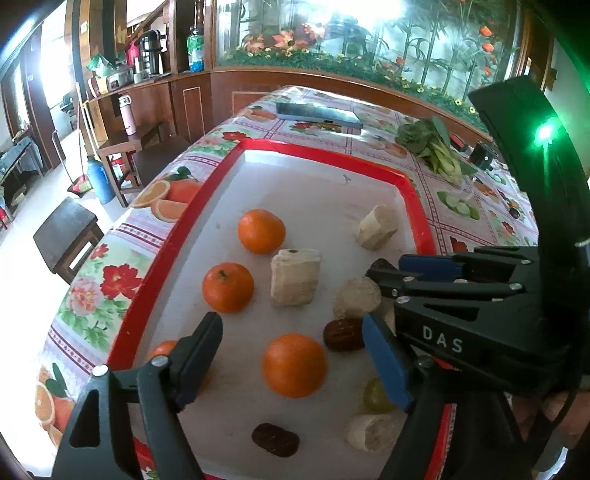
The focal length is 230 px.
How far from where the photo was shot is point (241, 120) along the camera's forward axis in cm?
31.9

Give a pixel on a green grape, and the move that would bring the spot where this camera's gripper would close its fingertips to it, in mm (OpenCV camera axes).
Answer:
(374, 397), offset (47, 47, -26)

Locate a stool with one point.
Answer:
(68,236)

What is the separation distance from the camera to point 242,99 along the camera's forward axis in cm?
105.3

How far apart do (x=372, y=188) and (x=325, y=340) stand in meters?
0.188

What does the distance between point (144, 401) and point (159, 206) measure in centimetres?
18.7

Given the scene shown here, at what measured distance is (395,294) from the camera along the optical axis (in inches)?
4.79

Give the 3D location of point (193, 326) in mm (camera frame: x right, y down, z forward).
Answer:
(-66, 48, 135)

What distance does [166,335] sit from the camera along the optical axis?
12.9 centimetres

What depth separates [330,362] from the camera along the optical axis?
0.132 meters

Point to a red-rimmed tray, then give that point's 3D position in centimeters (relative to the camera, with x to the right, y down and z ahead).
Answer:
(408, 194), at (12.8, -6.5, 21.9)

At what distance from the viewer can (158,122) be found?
3.340ft

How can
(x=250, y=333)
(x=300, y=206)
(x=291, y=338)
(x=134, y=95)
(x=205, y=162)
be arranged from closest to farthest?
1. (x=291, y=338)
2. (x=250, y=333)
3. (x=300, y=206)
4. (x=205, y=162)
5. (x=134, y=95)

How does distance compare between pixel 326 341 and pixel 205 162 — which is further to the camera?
pixel 205 162

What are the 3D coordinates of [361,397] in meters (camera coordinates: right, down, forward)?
(0.044, 0.090, 0.118)

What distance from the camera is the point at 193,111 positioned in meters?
1.064

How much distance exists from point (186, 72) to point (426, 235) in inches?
58.11

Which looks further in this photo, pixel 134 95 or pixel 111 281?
pixel 134 95

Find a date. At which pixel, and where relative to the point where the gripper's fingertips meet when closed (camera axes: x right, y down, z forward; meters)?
[343, 334], offset (0.031, 0.014, -0.002)

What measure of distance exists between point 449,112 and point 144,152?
1.635 meters

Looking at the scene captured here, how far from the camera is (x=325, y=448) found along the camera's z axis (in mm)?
97
